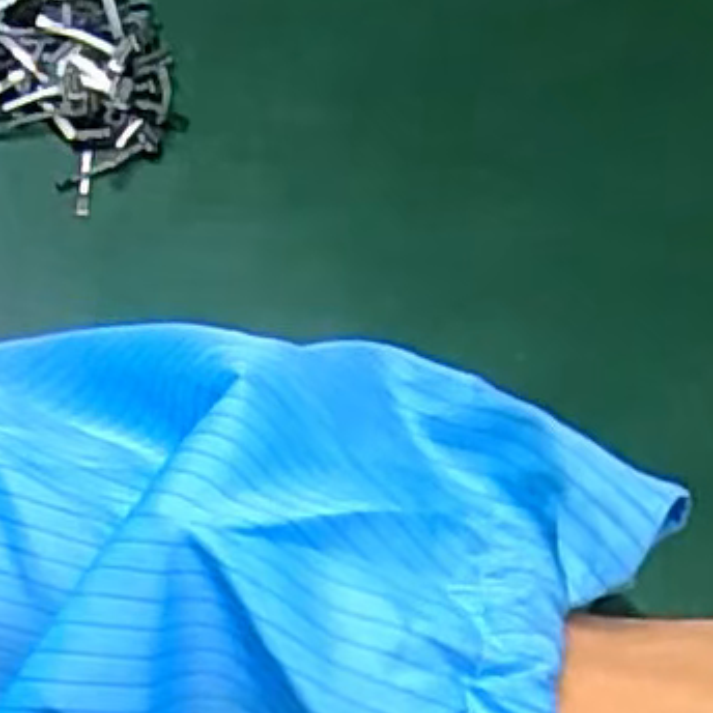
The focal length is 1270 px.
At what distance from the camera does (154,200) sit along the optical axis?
1.265 feet

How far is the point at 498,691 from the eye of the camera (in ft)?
0.742

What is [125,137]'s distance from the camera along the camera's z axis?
39.4 centimetres

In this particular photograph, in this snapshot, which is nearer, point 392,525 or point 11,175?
point 392,525

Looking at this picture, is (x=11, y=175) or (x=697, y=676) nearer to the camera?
(x=697, y=676)

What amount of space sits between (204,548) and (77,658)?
1.11 inches

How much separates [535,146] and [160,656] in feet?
0.770

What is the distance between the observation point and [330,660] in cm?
21.8

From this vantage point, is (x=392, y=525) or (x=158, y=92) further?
(x=158, y=92)

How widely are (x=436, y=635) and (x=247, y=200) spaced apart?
19.0 cm

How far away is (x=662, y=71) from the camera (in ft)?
1.405

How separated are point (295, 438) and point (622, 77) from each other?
0.760ft

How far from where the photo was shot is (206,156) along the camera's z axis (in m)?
0.400

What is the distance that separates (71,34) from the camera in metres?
0.415

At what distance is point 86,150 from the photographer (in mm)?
394

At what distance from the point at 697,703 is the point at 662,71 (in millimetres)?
252

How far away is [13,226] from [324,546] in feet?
0.623

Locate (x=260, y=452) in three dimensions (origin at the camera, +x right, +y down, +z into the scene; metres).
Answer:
(-0.018, 0.017, 0.233)

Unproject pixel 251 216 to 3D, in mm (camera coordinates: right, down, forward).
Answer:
(-32, -42, 380)

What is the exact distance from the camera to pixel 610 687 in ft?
0.774

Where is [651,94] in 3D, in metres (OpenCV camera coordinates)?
(0.093, -0.084, 0.419)
